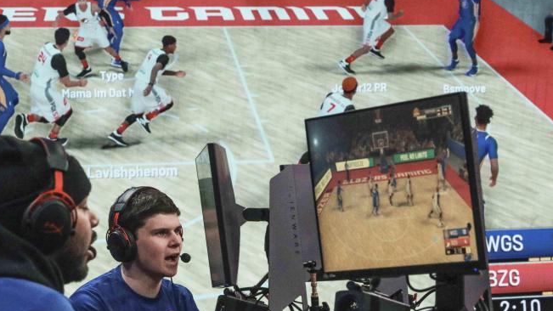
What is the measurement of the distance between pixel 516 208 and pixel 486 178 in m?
0.35

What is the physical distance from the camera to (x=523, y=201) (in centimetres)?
792

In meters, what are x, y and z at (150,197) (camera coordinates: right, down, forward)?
(-0.45, 0.15, 3.61)

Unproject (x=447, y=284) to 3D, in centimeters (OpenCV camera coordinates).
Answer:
(42, 32, 249)

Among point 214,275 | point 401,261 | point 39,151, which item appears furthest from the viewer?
point 214,275

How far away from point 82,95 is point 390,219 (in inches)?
215

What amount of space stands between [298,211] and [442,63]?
18.1 feet

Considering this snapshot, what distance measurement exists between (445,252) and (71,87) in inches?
220

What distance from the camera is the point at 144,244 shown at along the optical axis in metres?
3.58

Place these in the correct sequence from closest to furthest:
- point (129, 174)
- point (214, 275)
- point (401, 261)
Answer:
1. point (401, 261)
2. point (214, 275)
3. point (129, 174)

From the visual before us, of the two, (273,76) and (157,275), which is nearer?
(157,275)

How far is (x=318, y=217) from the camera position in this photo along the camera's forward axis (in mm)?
2734

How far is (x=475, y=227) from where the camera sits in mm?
2419

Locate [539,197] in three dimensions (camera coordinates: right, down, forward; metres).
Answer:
(2.08, 0.33, 7.96)

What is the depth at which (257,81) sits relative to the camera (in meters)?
7.91

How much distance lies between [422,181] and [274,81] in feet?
18.0

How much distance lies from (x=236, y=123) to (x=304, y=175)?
4867 millimetres

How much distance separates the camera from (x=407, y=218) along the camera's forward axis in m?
2.54

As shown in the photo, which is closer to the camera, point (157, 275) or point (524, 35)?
point (157, 275)

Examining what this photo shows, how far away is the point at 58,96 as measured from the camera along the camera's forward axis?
7.50m

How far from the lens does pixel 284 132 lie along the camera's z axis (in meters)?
7.79

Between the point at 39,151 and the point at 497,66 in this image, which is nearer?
the point at 39,151

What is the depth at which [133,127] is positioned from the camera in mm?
7617
